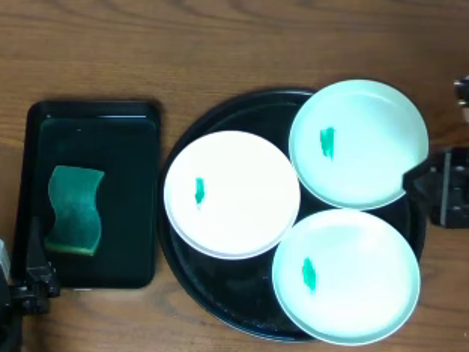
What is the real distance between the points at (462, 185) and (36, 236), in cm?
42.7
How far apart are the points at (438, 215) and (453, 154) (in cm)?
5.1
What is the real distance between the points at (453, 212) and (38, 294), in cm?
40.1
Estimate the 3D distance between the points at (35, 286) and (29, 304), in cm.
3.1
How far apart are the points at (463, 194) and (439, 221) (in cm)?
3.0
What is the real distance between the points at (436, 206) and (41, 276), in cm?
39.7
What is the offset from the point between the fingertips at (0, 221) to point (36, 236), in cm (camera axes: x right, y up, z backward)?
4.6, -1.5, 2.8
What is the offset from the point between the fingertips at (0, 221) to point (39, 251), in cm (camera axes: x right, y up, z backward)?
5.3, -2.9, 4.5
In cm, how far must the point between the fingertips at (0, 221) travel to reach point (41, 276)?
8.9
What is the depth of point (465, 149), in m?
0.550
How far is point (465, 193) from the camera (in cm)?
55.3
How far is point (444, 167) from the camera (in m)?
0.549
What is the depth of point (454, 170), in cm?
54.8
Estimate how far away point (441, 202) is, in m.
0.550
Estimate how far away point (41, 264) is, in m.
0.704
